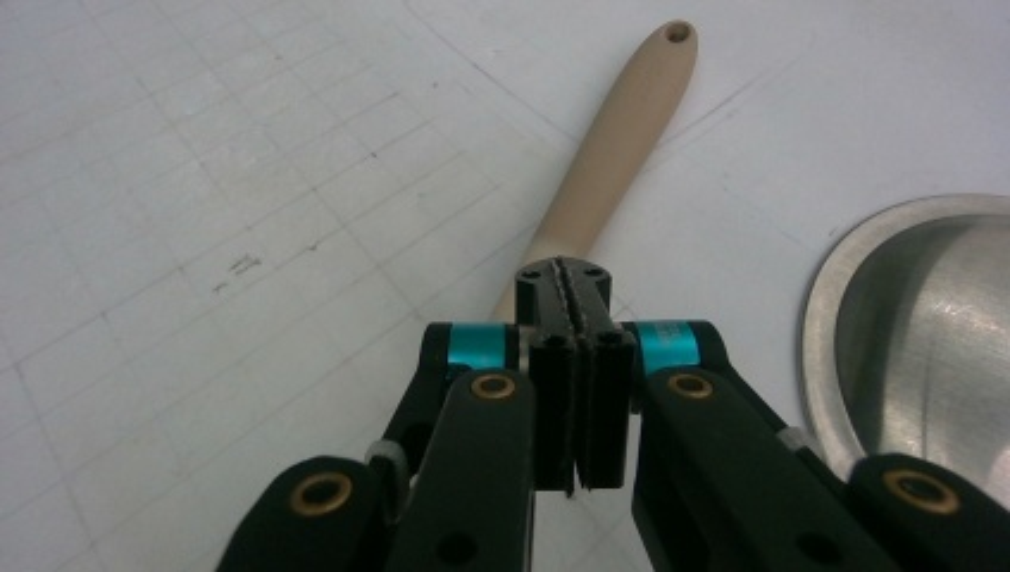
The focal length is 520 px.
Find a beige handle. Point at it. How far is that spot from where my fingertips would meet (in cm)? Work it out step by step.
Where the fingertips would meet: pixel (545, 315), depth ≈ 11.2 cm
Beige handle: pixel (646, 91), depth ≈ 18.2 cm
Ahead = object depth - fingertip depth = 18.2 - 11.2 = 7.0 cm
Right of the fingertips ≈ 4.1 cm
Down from the fingertips ≈ -7.5 cm
Total distance = √(ahead² + right² + down²) = √(7.0² + 4.1² + (-7.5)²) = 11.0 cm
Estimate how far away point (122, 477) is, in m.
0.129
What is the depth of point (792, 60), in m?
0.204
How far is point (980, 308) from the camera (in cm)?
14.6
